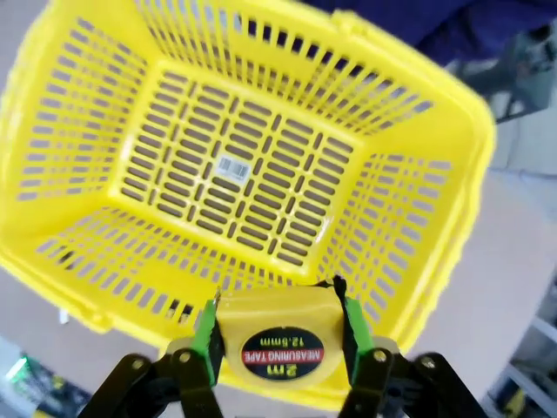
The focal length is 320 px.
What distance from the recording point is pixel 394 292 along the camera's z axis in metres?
0.236

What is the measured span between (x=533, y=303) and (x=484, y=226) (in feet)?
0.614

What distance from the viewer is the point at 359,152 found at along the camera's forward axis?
1.153 feet

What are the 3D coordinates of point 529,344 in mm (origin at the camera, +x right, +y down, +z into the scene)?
(1552, 753, 1333)

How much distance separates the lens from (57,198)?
10.83 inches

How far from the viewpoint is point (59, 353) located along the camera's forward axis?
0.479 meters

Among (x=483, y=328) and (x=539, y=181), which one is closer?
(x=483, y=328)

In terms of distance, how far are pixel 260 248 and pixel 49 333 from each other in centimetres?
45.6

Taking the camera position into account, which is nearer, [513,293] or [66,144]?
[66,144]

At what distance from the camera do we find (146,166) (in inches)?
14.33

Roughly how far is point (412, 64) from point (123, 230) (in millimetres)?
316

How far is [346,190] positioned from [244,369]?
0.270 m

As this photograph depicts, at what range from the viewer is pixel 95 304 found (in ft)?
0.687

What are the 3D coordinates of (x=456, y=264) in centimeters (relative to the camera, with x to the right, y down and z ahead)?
(24.9, 6.1, 37.4)

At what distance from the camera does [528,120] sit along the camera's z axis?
3.850 ft

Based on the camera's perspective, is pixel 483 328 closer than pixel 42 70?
No

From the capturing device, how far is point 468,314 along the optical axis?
0.387 m

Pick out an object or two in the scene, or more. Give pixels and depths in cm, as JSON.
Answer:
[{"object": "yellow basket", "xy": [79, 114], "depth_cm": 26.6}, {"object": "tape measure", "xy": [280, 349], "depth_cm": 12.8}]
